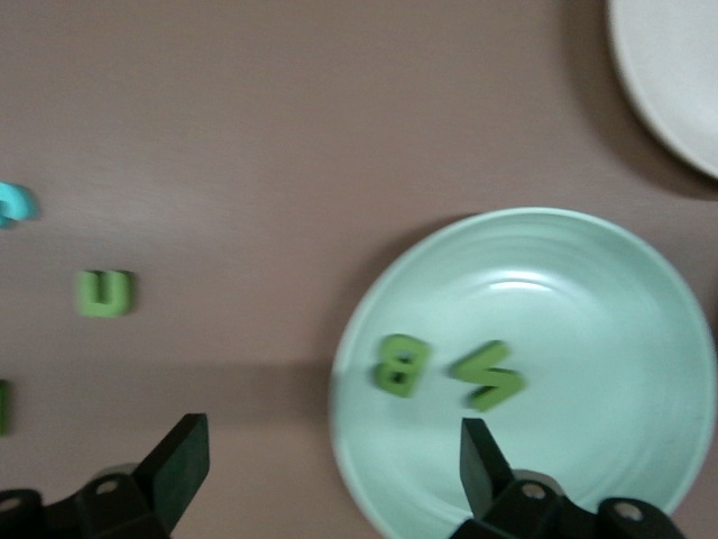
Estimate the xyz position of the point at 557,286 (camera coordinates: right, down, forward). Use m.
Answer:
(0.104, 0.007, 0.232)

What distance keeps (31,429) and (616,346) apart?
321 millimetres

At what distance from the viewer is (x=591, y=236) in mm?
219

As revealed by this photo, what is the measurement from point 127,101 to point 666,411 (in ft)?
1.082

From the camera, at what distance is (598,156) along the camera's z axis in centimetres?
23.6

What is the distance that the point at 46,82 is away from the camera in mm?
219

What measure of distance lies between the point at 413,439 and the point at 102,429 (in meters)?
0.169

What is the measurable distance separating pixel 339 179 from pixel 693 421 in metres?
0.228

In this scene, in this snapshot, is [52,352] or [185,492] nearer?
[185,492]

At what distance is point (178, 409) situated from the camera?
236mm

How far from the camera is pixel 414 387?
23.0 centimetres

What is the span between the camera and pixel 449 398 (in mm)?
235

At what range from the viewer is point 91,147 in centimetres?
22.3

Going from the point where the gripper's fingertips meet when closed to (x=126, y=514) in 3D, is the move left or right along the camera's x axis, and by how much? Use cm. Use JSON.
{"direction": "left", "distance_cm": 4.1}

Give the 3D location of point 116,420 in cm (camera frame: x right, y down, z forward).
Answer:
(-13.4, 8.0, 23.5)

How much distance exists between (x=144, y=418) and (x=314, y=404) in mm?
93

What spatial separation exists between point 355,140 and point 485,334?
4.89 inches

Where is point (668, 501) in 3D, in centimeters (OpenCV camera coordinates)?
(16.1, 11.9, 22.7)

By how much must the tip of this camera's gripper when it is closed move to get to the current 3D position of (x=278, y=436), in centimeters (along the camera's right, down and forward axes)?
(-3.6, 2.7, 7.6)

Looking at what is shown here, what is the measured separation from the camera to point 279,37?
224mm

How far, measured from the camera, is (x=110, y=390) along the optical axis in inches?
9.20

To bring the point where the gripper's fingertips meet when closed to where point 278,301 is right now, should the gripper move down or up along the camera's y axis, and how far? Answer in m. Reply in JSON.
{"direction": "up", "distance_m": 0.048}

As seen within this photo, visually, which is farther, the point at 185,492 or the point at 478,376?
the point at 478,376

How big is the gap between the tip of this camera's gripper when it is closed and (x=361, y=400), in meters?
0.065
